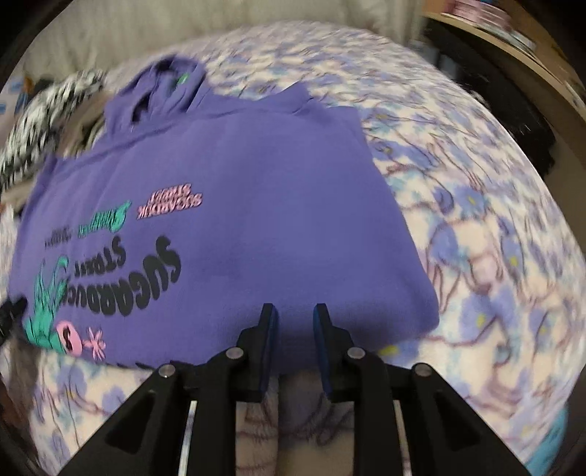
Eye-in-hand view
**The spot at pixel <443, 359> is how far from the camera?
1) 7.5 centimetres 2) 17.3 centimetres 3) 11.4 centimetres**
3) 11.4 centimetres

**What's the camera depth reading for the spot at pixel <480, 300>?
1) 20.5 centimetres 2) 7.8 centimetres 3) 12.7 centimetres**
3) 12.7 centimetres

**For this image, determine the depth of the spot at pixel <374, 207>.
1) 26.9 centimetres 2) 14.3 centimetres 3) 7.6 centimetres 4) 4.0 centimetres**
2) 14.3 centimetres

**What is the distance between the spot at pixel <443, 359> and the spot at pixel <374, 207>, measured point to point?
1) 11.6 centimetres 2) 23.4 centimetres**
1) 11.6 centimetres

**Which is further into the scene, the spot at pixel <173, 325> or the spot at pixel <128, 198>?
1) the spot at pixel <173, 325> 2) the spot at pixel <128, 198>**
2) the spot at pixel <128, 198>

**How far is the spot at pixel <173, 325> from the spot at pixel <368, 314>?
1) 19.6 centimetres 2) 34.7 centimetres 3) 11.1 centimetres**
3) 11.1 centimetres

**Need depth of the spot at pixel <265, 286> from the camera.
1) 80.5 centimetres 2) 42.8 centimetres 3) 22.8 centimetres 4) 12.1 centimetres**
4) 12.1 centimetres

